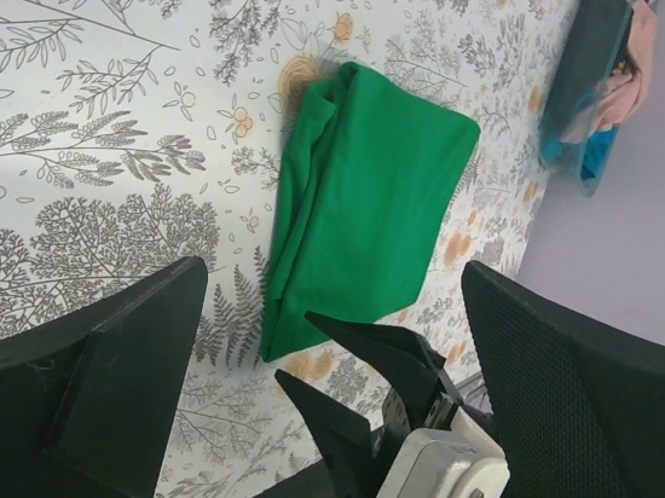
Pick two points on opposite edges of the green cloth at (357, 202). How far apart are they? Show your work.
Physical size ≈ 21.4 cm
Endpoints: (302, 348), (401, 90)
Apparent size = √((401 − 302)² + (348 − 90)²) = 276 px
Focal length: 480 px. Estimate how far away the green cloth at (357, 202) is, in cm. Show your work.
Distance = focal length × physical size / apparent size = 480 × 21.4 / 276 = 37.2 cm
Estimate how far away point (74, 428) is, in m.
0.078
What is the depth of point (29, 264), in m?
0.208
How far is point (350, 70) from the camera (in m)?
0.317
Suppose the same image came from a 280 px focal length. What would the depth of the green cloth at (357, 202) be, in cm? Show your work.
Distance = focal length × physical size / apparent size = 280 × 21.4 / 276 = 21.7 cm
